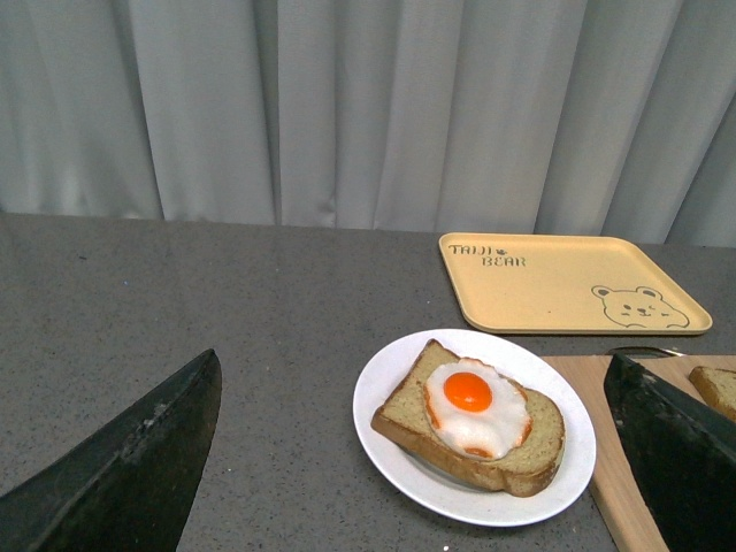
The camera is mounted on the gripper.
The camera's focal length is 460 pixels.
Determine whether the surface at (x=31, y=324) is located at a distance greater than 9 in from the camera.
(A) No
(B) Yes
(B)

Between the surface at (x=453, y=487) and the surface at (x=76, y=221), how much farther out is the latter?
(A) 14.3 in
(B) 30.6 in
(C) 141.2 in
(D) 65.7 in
(A)

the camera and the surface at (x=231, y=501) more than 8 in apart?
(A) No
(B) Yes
(B)

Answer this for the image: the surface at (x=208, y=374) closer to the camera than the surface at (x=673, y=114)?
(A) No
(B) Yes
(B)

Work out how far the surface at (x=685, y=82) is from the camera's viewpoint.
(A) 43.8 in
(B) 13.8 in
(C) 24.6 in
(C)

